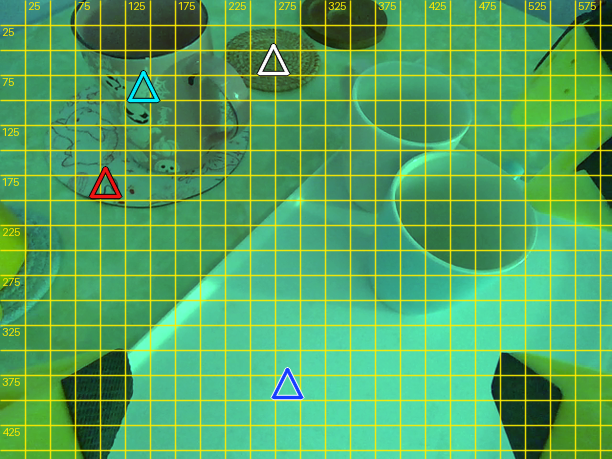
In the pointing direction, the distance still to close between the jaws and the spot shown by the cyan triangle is 19 cm.
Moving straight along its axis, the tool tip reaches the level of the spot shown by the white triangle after 39 cm.
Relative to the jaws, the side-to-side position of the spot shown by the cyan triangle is 11 cm to the left.
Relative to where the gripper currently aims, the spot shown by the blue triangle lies 2 cm to the left and 14 cm down.
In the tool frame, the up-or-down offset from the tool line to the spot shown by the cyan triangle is 3 cm up.
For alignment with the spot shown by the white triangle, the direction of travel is left.
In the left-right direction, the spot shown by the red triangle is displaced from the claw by 18 cm to the left.
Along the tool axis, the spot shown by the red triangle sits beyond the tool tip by 23 cm.
